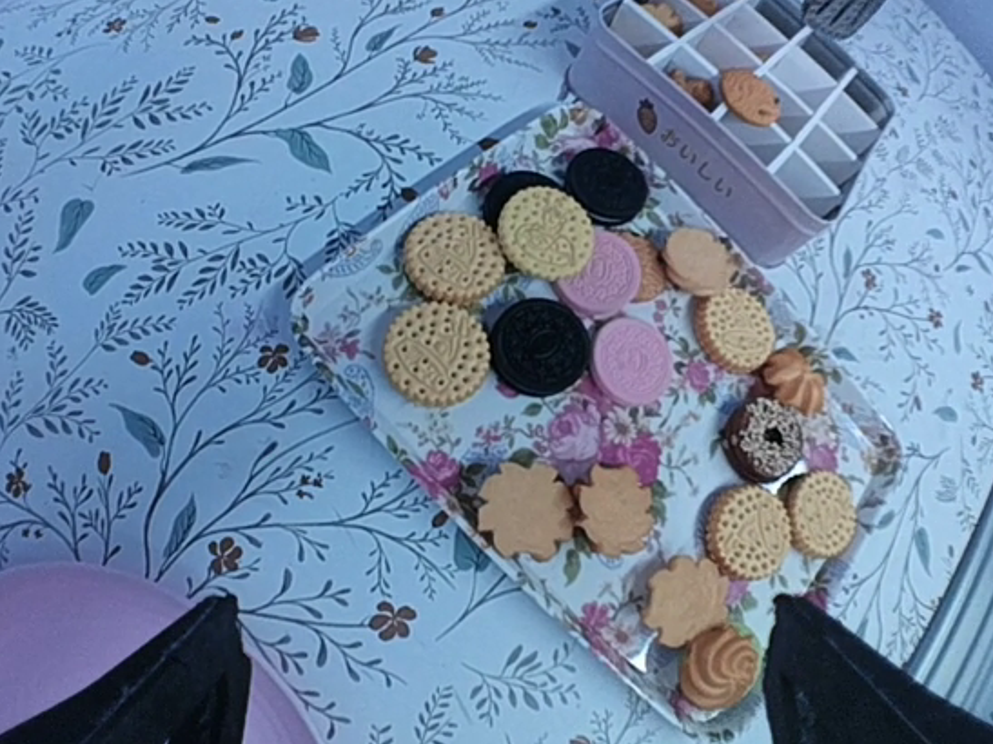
Question: relative to the pink plate near [39, 632], is the tan round cookie near [438, 356] left or right in the picture?
Answer: Right

Question: In the image, does the floral tray near [349, 305] appear to the left of the gripper? Write 1 for yes and 0 for no.
Answer: 1

Question: Horizontally in the photo, is the path from the floral tray near [349, 305] to the brown cookie near [527, 507] to the right or to the left?
Answer: Right

Question: Which way does the brown cookie near [527, 507] have to go in the picture to reach the pink plate near [39, 632]? Up or down?
Answer: Down

Question: What vertical direction in the picture is the pink plate near [39, 632] from the tan round cookie near [438, 356], up or down?
Answer: Down

